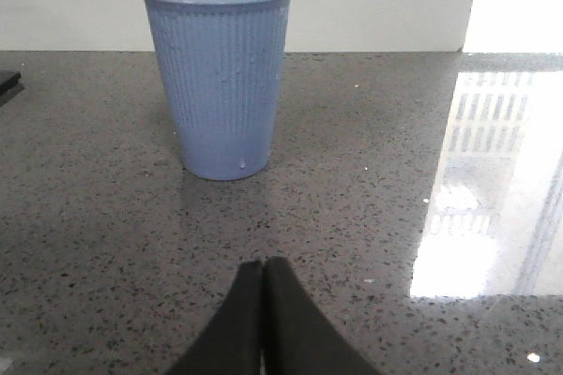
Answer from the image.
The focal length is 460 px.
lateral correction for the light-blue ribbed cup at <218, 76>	left
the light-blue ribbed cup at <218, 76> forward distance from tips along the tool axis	0.143 meters
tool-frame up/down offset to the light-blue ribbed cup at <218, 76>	0.032 meters up
